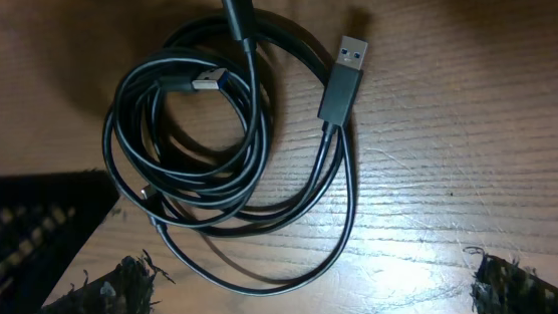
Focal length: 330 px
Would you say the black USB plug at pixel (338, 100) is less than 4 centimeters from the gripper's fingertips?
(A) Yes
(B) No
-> (B)
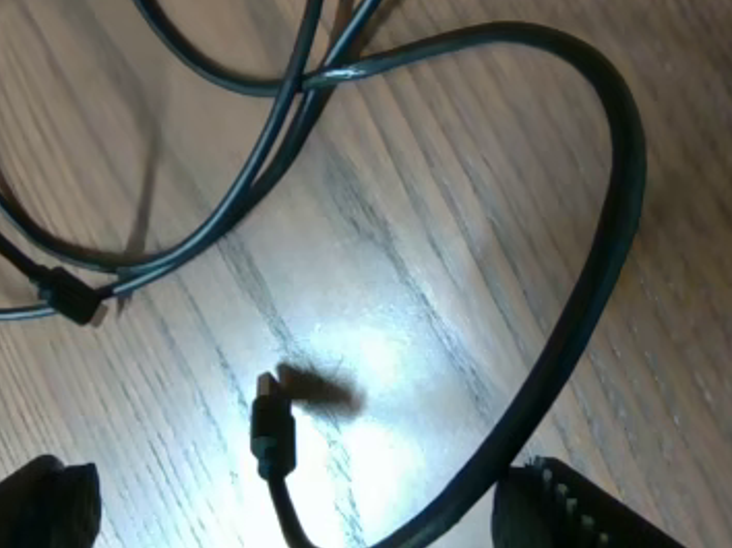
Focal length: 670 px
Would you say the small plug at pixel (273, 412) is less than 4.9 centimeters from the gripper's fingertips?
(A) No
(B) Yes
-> (A)
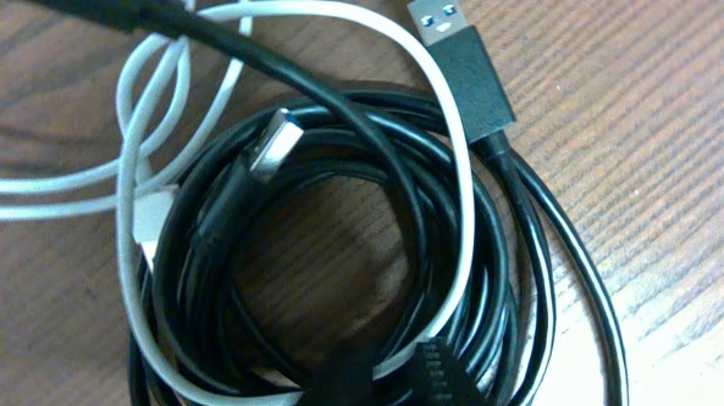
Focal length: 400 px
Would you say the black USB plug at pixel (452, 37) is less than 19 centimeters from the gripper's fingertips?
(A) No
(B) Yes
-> (B)
